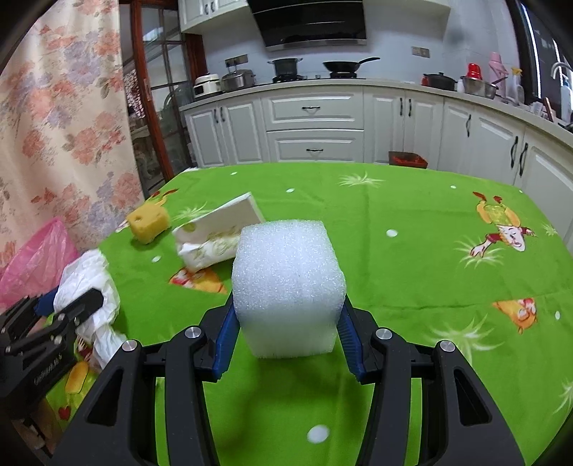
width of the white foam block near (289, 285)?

5.1 cm

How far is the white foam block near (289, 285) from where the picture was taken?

9.7 cm

